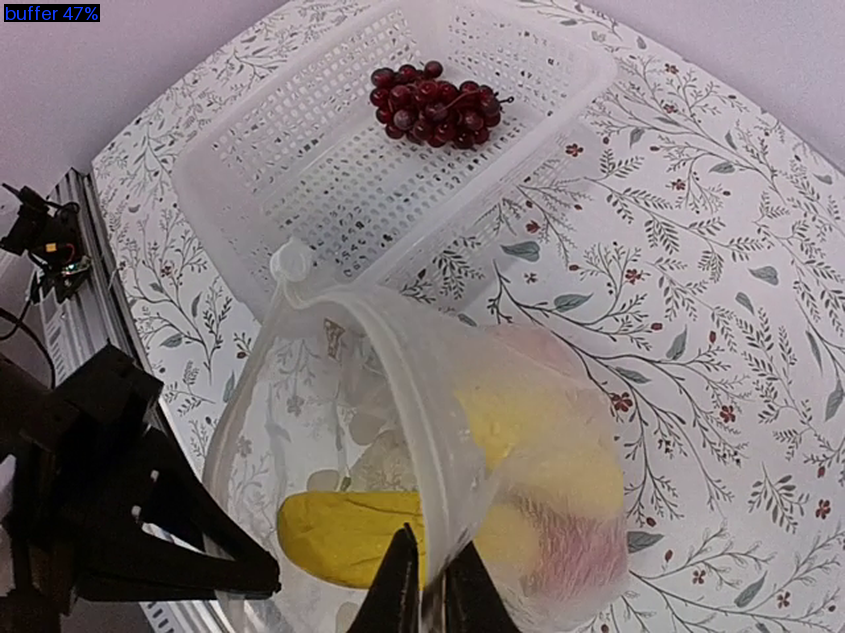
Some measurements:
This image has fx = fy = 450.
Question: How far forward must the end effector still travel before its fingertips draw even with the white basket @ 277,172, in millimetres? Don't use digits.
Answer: Four hundred six millimetres

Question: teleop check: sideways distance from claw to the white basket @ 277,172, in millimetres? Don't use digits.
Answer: Left by one hundred fifty-five millimetres

